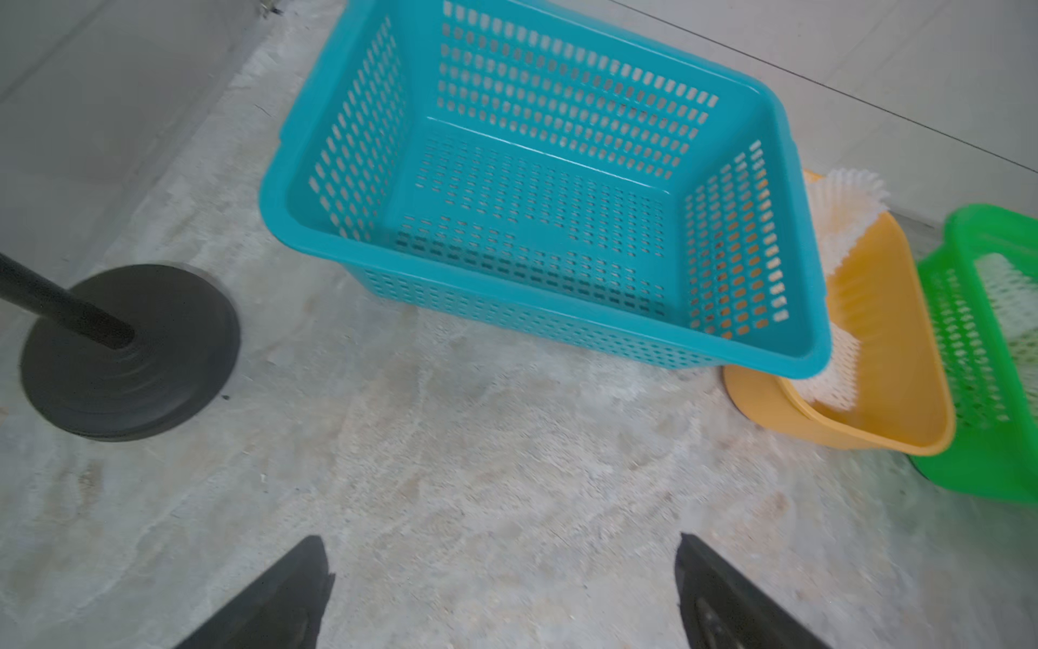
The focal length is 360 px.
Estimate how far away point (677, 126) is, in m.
0.34
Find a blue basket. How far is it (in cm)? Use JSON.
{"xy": [552, 308], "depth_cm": 19.5}
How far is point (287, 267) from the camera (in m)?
0.28
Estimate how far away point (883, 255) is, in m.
0.34
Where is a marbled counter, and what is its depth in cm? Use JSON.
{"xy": [506, 450], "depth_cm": 26.3}
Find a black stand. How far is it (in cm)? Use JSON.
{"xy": [128, 354], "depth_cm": 22.7}
